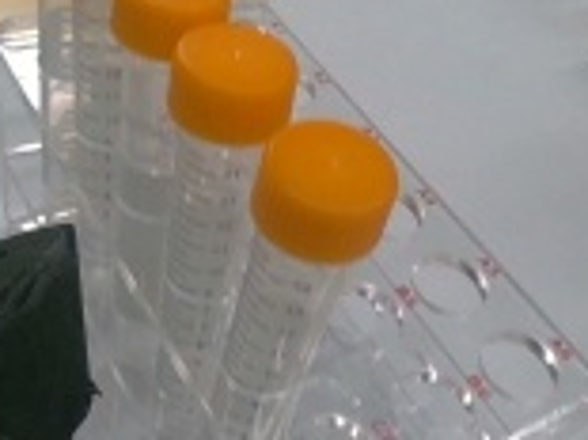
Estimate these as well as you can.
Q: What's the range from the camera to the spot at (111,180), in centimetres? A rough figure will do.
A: 18 cm
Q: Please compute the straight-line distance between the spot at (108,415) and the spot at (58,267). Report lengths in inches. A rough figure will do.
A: 5 in
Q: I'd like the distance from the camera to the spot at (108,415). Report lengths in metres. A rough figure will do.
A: 0.21 m
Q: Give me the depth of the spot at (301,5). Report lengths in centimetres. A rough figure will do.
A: 38 cm
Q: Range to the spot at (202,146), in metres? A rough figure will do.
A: 0.14 m
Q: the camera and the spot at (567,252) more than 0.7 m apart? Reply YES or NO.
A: NO
